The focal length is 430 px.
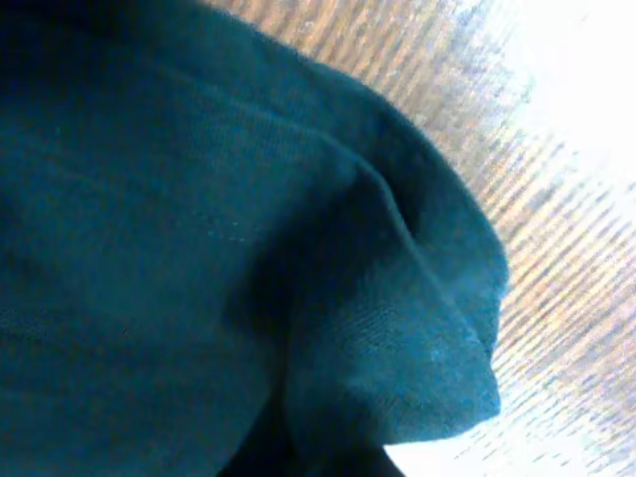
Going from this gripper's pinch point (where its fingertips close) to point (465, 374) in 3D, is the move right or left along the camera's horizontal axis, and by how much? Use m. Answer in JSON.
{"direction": "right", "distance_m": 0.033}

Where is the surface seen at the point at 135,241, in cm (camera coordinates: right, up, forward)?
(-3.5, -0.1, 8.1)

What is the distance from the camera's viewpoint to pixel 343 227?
0.076 m

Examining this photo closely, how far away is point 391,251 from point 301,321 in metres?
0.023

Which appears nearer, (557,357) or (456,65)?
(456,65)

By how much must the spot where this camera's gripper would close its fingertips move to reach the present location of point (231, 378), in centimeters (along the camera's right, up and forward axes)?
(-1.8, 0.3, 0.2)

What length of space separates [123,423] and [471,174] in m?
0.101

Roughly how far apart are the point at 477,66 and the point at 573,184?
0.027 m

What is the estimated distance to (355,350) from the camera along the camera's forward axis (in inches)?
3.27

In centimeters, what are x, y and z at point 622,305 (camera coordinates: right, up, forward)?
(5.9, -1.3, 8.4)

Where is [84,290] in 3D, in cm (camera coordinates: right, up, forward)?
(-4.8, -1.1, 8.6)

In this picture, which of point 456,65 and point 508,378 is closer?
point 456,65

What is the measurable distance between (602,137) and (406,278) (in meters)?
0.039

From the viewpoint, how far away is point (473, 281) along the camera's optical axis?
80mm

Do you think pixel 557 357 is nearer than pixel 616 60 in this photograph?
No

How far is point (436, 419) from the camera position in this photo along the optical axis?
0.096m

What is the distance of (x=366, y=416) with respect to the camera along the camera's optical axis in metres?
0.089

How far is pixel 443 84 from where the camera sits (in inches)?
2.59

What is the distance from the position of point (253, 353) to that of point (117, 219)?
1.55 inches

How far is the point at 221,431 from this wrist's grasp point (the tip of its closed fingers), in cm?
2.7

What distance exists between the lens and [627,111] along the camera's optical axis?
0.219 ft

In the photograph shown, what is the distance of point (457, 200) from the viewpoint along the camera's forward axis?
74 mm

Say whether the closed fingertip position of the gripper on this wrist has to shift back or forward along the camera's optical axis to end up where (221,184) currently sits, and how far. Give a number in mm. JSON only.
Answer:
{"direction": "back", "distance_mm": 20}

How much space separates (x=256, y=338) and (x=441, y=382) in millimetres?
40

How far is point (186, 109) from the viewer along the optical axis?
0.225 ft
